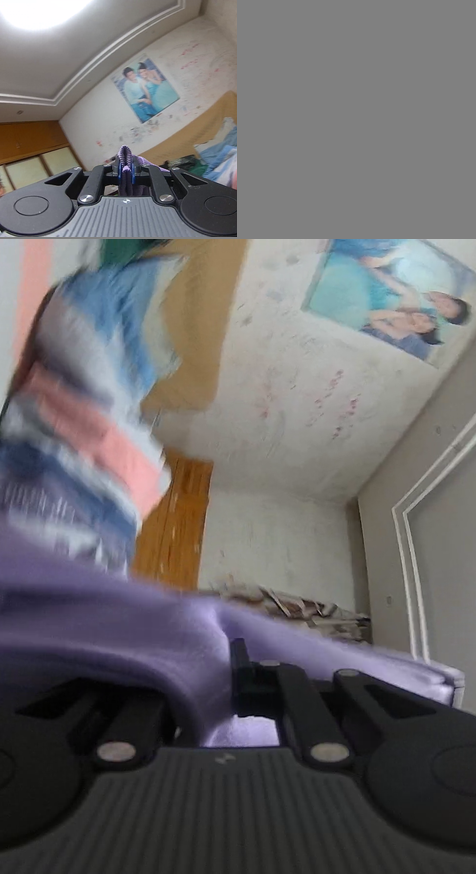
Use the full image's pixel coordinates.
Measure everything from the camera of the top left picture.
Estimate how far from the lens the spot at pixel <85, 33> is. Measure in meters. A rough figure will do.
about 1.50 meters
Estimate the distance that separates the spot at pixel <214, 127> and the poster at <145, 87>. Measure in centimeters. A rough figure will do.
about 123 centimeters
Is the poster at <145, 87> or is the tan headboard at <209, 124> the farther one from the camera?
the poster
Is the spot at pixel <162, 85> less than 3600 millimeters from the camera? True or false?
true
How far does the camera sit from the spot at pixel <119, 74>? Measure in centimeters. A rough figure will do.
about 231 centimeters
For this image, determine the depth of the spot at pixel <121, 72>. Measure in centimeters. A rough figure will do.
about 230 centimeters
